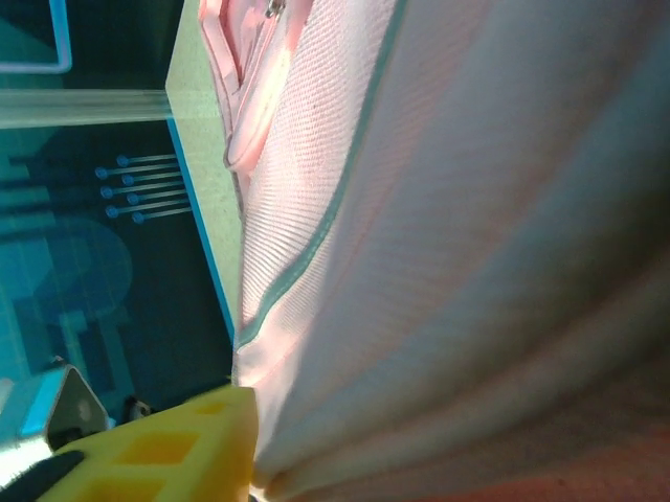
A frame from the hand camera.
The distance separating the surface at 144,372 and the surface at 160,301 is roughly 5 inches.
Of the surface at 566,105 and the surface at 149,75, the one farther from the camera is the surface at 149,75.
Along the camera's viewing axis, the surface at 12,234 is 25 inches out.
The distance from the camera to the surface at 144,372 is 27 inches.
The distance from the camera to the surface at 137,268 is 28 inches.
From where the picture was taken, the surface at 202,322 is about 30 inches away.
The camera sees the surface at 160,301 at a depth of 29 inches.
